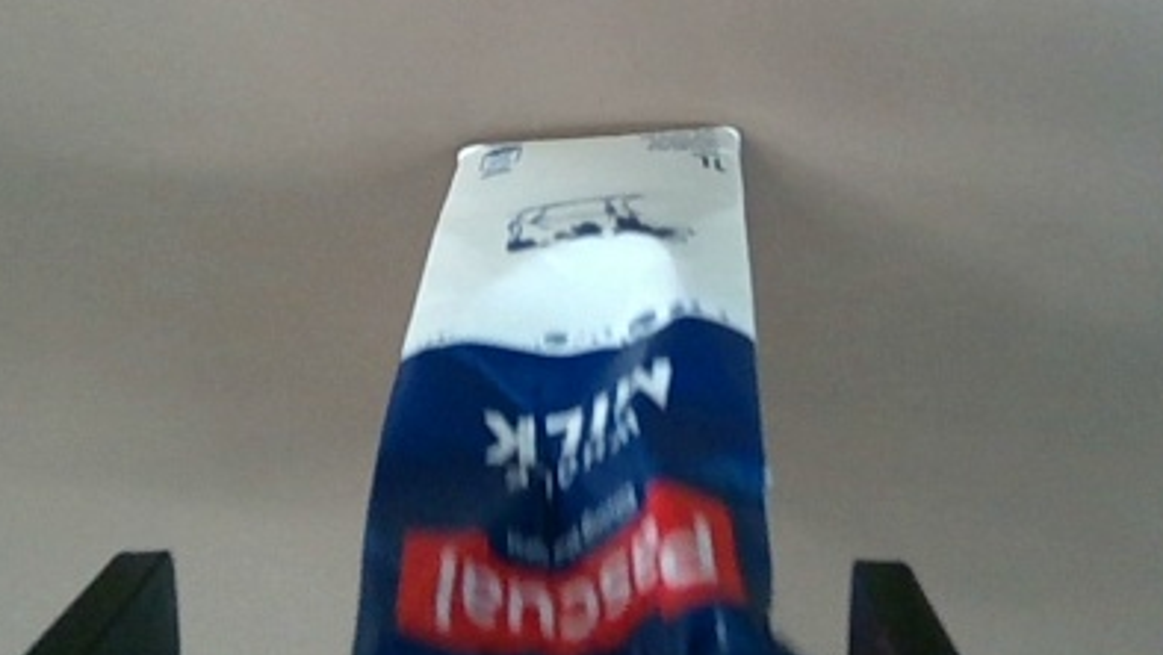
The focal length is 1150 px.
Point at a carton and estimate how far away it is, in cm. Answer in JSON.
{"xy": [580, 432], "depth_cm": 16.5}
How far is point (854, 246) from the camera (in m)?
0.31
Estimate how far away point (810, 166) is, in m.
0.30
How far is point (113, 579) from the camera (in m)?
0.14
